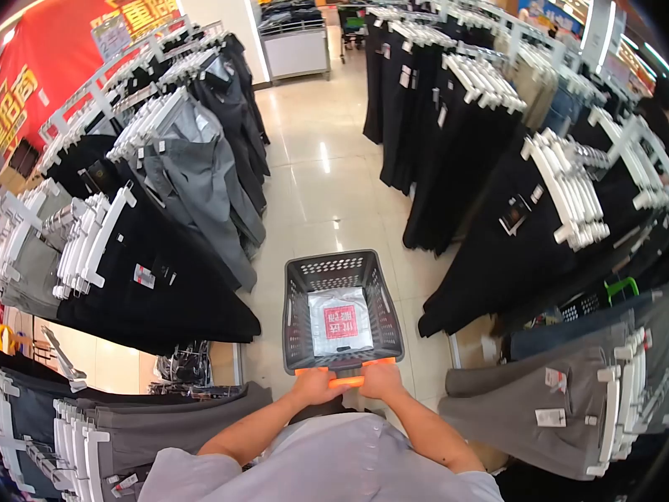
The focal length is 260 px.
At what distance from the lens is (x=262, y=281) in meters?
1.57

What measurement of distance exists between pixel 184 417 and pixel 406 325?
120.1 centimetres

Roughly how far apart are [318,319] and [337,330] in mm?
120

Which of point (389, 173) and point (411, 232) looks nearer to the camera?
point (411, 232)

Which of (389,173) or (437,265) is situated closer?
(437,265)

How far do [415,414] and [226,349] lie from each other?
48.99 inches

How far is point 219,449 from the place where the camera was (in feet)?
0.95

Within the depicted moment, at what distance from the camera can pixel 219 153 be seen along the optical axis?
0.94m

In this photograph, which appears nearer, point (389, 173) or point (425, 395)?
point (425, 395)

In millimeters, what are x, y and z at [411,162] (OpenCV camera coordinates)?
(511, -578, 1577)

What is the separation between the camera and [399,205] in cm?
175.0

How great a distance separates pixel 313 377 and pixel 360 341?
838 millimetres

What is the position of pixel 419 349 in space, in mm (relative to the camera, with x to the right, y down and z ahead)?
(476, 539, 1289)

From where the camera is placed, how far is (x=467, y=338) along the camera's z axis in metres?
1.27

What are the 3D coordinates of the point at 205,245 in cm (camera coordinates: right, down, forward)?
(-55.3, -2.6, 100.7)

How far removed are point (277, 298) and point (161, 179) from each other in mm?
1031

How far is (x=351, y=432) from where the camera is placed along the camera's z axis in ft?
1.15

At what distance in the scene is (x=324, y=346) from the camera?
128.2 cm

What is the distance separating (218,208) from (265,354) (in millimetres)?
900

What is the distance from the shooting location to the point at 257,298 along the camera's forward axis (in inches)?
60.07

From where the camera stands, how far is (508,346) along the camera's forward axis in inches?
45.60
